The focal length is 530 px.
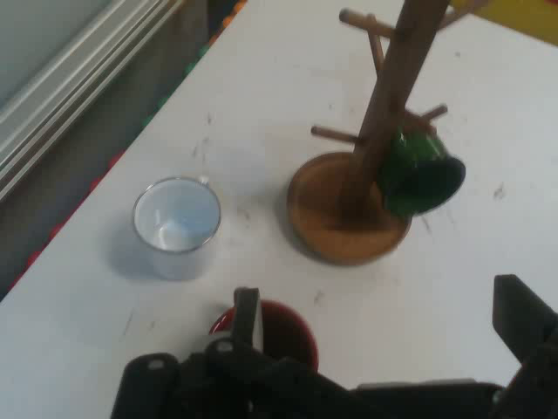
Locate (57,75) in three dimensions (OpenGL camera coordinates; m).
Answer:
(-0.289, 0.173, -0.691)

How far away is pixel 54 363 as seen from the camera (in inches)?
20.83

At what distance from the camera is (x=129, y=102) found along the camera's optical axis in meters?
0.896

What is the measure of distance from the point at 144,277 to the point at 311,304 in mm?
186

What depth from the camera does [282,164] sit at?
666mm

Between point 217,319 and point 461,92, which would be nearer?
point 217,319

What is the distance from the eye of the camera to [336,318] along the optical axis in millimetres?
580

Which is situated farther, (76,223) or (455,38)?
(455,38)

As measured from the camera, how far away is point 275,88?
72.5 cm

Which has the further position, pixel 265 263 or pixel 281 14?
pixel 281 14

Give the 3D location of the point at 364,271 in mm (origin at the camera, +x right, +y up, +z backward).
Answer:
(98, -73, -608)

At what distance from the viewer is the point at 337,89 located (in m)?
0.735

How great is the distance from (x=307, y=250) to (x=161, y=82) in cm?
53.9

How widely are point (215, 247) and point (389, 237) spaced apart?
20.1cm

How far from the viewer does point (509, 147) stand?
71.1 cm

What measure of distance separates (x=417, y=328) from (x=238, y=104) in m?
0.363

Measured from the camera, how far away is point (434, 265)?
0.620 meters

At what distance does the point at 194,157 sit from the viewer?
0.659 meters

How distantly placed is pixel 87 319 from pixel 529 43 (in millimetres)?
730

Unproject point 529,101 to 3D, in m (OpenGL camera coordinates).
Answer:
(0.353, 0.151, -0.752)

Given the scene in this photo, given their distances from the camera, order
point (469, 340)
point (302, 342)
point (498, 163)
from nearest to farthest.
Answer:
point (302, 342)
point (469, 340)
point (498, 163)

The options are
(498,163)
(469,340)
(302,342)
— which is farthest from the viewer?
(498,163)

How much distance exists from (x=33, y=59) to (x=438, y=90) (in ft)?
1.787
